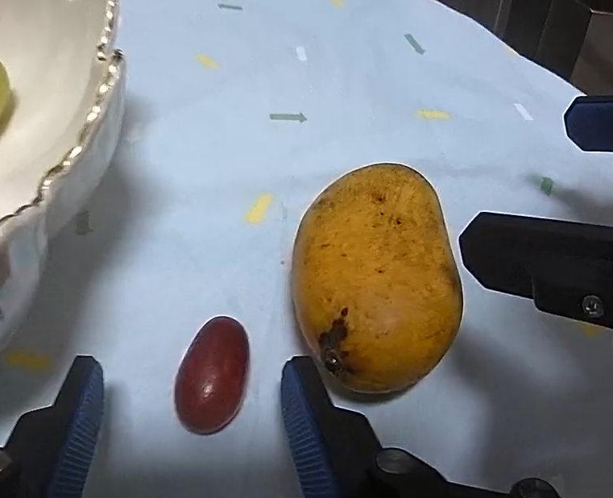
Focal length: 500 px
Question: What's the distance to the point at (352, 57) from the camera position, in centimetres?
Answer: 23.7 cm

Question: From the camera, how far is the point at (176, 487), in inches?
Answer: 4.6 in

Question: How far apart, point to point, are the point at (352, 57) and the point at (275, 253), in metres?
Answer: 0.127 m

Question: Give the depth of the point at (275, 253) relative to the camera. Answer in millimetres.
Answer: 163 mm

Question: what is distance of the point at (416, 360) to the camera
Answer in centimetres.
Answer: 11.8 cm

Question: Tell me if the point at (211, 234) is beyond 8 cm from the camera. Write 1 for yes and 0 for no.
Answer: 1

